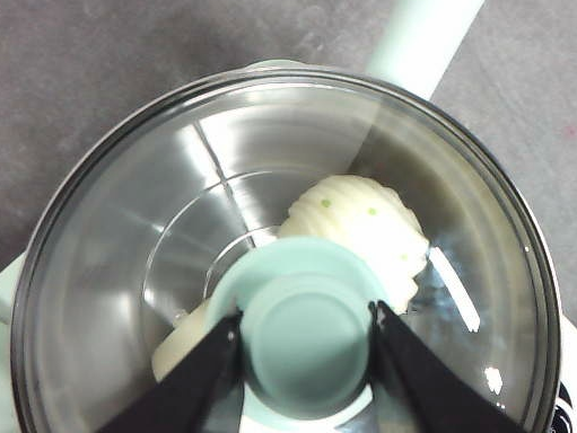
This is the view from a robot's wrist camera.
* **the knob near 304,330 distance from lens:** 107 millimeters
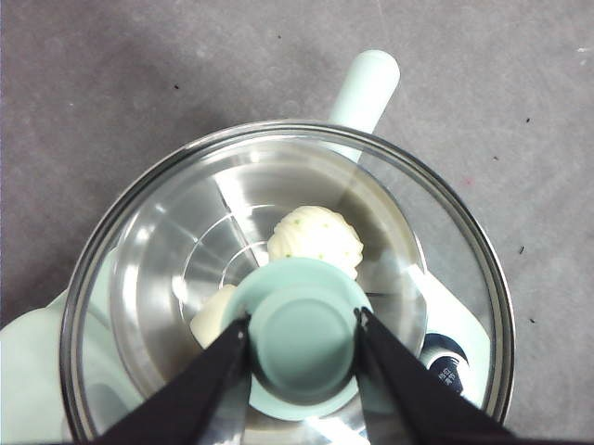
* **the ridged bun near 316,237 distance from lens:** 190 millimeters
